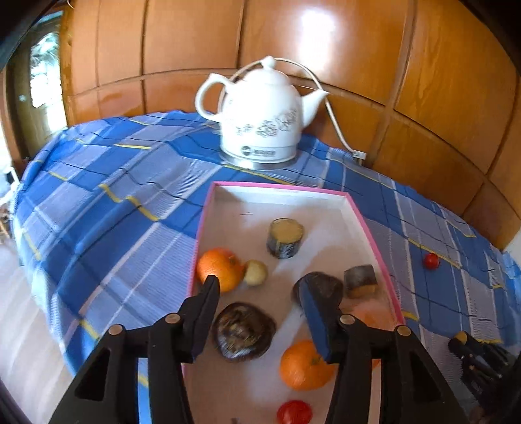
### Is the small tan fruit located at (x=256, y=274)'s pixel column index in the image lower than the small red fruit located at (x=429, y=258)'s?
yes

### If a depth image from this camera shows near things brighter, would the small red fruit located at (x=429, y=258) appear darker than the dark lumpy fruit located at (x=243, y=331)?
yes

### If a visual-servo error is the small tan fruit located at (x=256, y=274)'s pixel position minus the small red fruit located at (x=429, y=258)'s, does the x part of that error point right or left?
left

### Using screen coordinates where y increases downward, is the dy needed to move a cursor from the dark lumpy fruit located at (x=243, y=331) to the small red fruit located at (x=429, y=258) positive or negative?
negative

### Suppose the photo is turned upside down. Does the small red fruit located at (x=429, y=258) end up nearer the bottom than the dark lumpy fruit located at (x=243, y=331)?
yes

